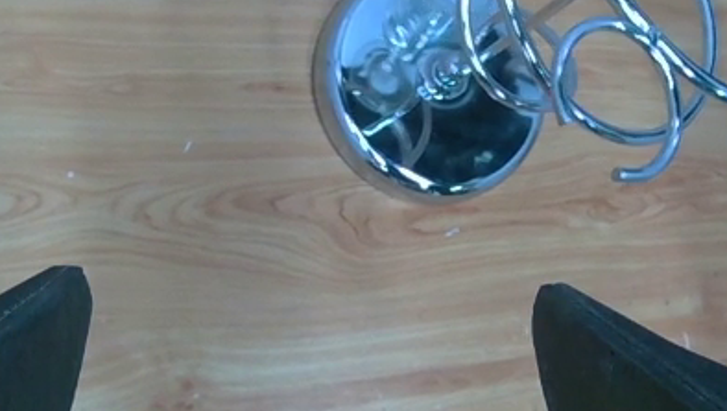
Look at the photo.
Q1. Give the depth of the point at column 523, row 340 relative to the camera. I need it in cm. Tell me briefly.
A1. Depth: 49.0 centimetres.

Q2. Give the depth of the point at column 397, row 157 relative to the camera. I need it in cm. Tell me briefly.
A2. Depth: 45.7 centimetres.

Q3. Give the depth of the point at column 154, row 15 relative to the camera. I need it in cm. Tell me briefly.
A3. Depth: 43.9 centimetres.

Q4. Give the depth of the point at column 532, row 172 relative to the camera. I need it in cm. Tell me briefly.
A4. Depth: 51.1 centimetres.

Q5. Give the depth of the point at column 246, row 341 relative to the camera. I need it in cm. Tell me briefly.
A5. Depth: 43.0 centimetres.

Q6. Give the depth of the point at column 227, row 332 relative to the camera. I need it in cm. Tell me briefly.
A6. Depth: 42.8 centimetres.

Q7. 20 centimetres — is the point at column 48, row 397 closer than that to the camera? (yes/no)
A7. Yes

